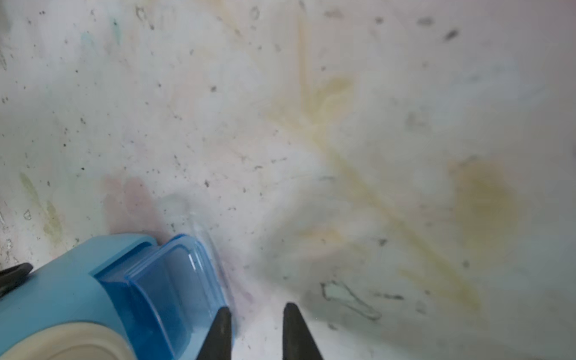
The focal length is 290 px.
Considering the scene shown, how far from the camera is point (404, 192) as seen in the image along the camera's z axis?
79mm

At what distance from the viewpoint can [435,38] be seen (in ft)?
0.21

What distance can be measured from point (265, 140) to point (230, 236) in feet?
0.14

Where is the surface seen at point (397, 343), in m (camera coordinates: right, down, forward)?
(0.032, 0.046, 0.096)

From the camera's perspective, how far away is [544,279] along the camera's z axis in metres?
0.07

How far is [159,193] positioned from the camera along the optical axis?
0.12 m

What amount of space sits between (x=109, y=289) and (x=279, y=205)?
0.07m

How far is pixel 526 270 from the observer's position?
2.94 inches

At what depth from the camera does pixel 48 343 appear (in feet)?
0.26

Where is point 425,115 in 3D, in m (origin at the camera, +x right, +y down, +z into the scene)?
(0.032, -0.014, 0.071)

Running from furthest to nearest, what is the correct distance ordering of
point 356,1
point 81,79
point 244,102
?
point 81,79, point 244,102, point 356,1

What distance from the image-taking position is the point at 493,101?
0.215ft

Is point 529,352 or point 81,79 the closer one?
point 529,352

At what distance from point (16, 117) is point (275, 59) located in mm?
182

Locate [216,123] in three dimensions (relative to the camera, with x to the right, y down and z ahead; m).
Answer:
(-0.025, -0.019, 0.096)

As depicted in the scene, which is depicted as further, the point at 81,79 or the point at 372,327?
the point at 81,79

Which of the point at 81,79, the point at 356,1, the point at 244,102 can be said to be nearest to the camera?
the point at 356,1

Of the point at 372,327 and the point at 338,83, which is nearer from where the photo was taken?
the point at 338,83

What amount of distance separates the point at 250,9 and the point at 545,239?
0.287 ft

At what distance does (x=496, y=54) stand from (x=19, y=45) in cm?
20.3

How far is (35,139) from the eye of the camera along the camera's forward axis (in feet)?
0.51

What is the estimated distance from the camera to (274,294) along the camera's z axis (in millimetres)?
111
